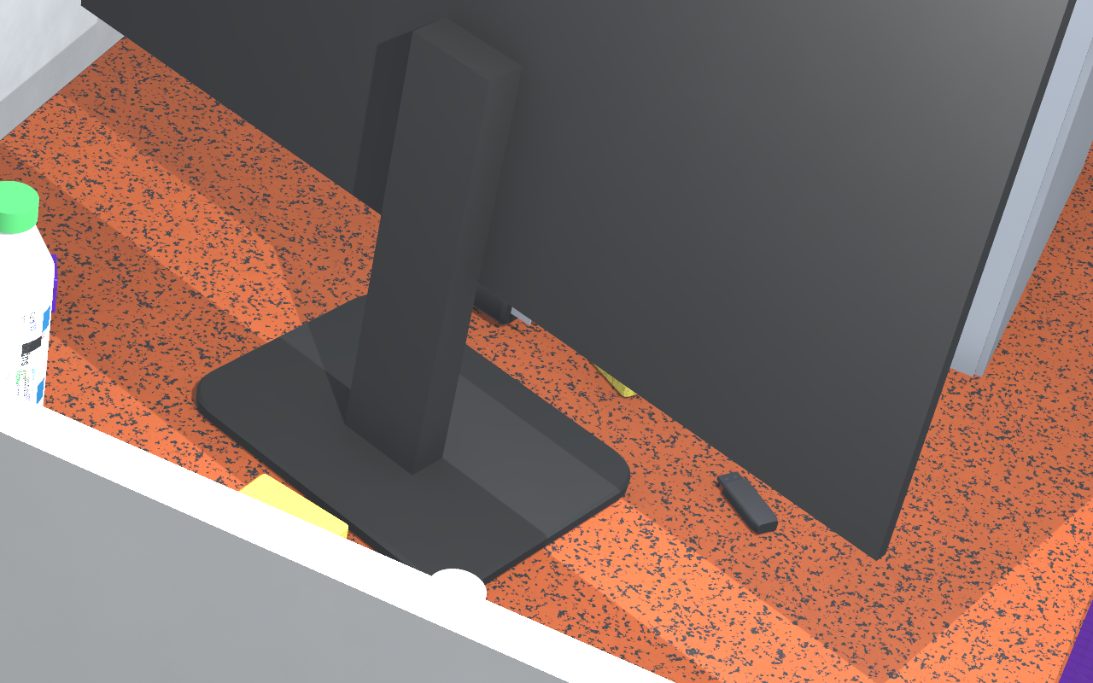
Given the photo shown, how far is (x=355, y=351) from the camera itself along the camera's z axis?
1.648m

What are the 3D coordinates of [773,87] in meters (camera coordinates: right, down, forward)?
(0.108, -0.121, 1.315)

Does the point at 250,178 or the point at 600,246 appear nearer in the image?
the point at 600,246

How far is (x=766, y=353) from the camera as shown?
4.542 feet

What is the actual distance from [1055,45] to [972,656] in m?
0.463

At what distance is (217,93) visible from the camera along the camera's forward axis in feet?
5.252

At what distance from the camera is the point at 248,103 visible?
5.199 ft

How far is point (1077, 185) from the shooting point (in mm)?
1955

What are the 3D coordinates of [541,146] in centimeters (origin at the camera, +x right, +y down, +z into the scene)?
(-0.2, -10.2, 143.6)

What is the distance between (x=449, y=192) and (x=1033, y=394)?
47.9cm

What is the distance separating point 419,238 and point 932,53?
1.153 feet

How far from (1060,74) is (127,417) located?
1.902 feet

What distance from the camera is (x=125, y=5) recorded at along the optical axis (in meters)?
1.628

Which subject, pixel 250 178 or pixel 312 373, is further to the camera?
pixel 250 178

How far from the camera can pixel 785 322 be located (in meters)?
1.368

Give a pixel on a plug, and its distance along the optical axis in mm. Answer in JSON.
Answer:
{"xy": [748, 503], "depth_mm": 1604}

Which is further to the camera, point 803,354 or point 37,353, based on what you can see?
point 37,353

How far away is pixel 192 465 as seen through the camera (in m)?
1.558
